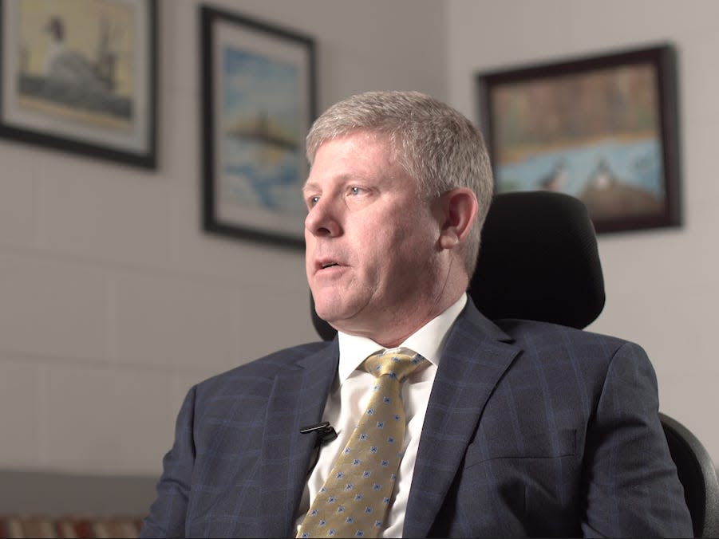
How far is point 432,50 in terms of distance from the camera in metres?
4.03

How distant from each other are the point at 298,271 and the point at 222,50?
0.68 m

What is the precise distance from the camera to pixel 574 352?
5.79ft

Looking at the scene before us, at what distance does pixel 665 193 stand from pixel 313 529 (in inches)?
86.8

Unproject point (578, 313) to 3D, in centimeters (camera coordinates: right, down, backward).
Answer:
(36, 7, -195)

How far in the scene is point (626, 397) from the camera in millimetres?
1692

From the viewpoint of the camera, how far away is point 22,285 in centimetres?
285

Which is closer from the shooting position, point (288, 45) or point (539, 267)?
point (539, 267)

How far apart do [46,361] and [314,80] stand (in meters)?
1.26

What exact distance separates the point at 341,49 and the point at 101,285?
1.20 metres

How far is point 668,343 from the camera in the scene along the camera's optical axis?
11.5ft

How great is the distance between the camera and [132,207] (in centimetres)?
310

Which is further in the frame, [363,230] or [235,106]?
[235,106]

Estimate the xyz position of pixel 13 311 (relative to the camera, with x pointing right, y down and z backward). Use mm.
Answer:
(-828, 100, -2824)

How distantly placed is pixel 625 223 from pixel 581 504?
2.05 m

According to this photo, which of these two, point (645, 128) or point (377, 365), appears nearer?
point (377, 365)

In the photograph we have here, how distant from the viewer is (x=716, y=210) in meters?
3.47

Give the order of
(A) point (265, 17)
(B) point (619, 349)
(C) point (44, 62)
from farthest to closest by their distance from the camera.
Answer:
(A) point (265, 17), (C) point (44, 62), (B) point (619, 349)

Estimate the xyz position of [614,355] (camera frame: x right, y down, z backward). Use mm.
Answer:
(377, 127, -1746)

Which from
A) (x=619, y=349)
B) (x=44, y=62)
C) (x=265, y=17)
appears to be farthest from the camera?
(x=265, y=17)

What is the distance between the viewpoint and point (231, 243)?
10.9 feet

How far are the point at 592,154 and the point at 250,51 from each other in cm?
111

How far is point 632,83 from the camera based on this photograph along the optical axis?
3.66 metres
